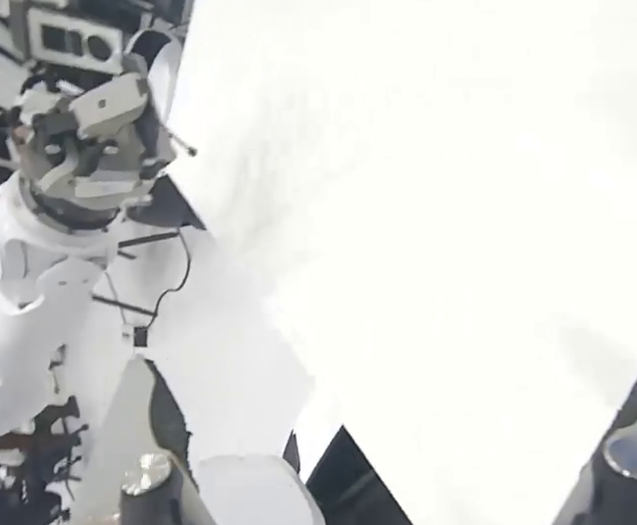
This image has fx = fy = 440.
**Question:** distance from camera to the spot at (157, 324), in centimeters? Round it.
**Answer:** 272 cm.

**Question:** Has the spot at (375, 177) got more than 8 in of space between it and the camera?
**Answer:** Yes.

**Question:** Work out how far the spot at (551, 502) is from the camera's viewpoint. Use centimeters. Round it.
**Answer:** 20 cm.

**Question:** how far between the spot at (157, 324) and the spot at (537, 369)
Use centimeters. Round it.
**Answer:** 271 cm.

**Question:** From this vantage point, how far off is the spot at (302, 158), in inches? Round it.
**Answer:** 17 in.

